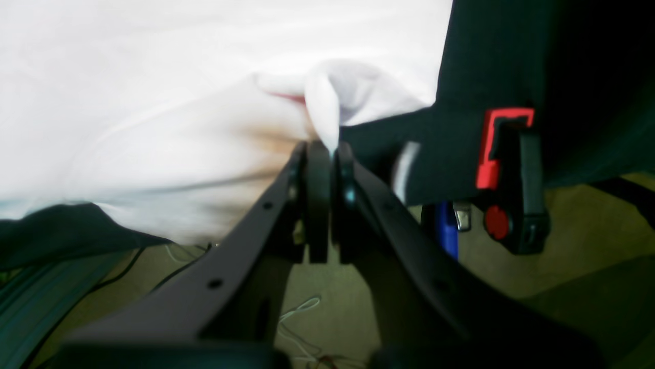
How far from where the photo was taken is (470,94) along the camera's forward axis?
0.179m

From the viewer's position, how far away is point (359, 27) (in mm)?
146

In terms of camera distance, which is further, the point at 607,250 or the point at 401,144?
the point at 607,250

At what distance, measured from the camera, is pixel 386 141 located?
0.611ft

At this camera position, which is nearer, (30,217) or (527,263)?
(30,217)

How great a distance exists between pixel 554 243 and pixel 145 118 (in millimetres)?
1433

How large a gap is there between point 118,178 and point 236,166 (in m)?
0.068

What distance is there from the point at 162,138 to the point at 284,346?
50.68 inches

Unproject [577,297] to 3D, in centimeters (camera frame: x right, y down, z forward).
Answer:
(111.7, 50.4, 124.1)

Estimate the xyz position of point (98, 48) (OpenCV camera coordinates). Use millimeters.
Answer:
(-124, -74, 149)

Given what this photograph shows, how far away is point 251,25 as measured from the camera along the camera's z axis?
14.6 cm

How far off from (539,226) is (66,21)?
28.8 centimetres

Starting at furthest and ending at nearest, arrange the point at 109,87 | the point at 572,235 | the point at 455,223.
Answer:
1. the point at 572,235
2. the point at 455,223
3. the point at 109,87

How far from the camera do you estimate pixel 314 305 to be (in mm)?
1151

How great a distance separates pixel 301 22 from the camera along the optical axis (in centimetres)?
14.5

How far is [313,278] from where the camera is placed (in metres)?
1.103

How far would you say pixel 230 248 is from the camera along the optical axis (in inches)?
2.70

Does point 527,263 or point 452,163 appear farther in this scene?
point 527,263

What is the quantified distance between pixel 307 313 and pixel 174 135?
115.6 cm

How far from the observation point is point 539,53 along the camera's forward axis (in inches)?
6.84

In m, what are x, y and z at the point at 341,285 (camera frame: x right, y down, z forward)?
(0.054, 0.404, 1.126)

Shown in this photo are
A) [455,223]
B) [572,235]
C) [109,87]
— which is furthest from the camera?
[572,235]

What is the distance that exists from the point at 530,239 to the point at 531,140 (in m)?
0.059
